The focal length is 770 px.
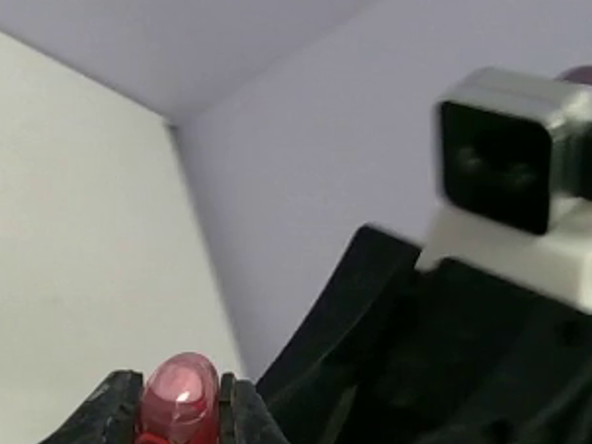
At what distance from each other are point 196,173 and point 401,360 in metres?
0.81

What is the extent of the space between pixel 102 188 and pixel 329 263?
27.5 cm

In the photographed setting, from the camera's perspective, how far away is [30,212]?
664mm

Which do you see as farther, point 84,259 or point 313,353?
point 84,259

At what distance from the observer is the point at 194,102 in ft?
3.32

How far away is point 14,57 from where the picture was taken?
762 millimetres

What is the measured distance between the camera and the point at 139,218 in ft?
2.73

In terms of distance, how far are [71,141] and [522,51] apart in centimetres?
47.7

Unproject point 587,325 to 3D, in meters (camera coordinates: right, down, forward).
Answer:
(0.075, 0.027, 0.207)

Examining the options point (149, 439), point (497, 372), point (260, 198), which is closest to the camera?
point (149, 439)

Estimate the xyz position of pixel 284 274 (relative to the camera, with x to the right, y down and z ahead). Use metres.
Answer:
(-0.015, 0.064, 0.924)

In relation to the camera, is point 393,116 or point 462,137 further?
point 393,116

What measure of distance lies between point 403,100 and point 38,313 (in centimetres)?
48.7

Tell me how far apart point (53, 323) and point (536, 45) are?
56.4cm

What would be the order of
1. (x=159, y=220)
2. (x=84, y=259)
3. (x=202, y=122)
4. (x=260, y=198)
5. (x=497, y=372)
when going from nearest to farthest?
1. (x=497, y=372)
2. (x=84, y=259)
3. (x=159, y=220)
4. (x=260, y=198)
5. (x=202, y=122)

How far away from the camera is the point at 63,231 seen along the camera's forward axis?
2.281 ft

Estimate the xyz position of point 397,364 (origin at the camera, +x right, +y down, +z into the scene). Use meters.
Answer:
(0.031, 0.044, 0.238)

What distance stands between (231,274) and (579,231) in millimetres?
742

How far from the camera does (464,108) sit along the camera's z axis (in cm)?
23.7

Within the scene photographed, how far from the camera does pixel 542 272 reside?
239mm

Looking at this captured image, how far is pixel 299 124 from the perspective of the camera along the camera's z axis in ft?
3.15

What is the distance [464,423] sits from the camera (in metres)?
0.20
